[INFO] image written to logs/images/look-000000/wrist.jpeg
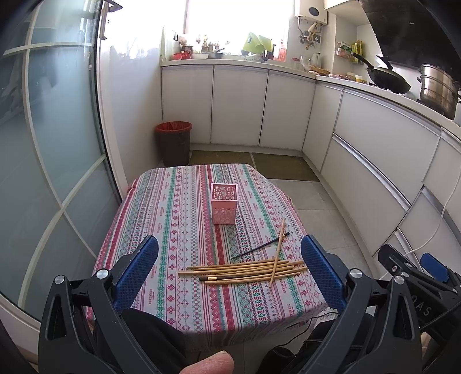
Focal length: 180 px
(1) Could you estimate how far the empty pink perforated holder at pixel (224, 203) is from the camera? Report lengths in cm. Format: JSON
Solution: {"estimate_cm": 46.7}
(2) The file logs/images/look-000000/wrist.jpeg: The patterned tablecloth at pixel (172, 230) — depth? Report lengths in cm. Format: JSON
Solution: {"estimate_cm": 48.7}
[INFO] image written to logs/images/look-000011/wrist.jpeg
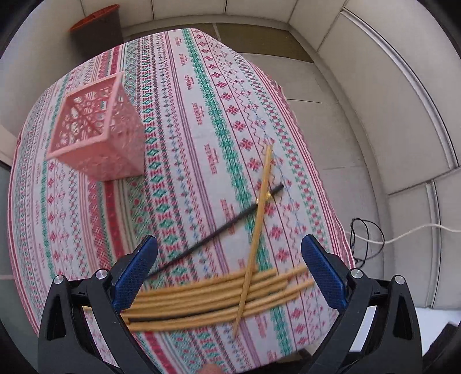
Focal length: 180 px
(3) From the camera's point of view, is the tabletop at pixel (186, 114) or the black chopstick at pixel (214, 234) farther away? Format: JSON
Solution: {"estimate": "tabletop"}
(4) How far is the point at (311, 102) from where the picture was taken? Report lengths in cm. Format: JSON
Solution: {"estimate_cm": 60.7}
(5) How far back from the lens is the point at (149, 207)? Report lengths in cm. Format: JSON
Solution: {"estimate_cm": 18.2}
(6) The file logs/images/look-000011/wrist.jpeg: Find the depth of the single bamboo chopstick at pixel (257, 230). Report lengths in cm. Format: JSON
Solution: {"estimate_cm": 18.8}
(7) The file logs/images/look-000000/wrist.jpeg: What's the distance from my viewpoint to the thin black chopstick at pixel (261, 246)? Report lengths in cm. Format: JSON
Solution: {"estimate_cm": 46.2}
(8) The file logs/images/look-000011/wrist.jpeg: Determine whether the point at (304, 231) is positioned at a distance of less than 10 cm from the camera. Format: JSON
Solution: {"estimate": false}
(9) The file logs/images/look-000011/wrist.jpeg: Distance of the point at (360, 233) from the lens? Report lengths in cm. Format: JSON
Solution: {"estimate_cm": 48.5}
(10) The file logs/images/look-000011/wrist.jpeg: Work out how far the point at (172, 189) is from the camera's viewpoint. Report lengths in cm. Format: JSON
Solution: {"estimate_cm": 19.0}
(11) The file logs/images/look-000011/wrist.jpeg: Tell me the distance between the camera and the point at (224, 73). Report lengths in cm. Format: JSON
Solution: {"estimate_cm": 24.9}
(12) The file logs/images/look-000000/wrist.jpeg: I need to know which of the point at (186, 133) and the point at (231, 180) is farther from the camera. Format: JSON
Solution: {"estimate": "point at (186, 133)"}
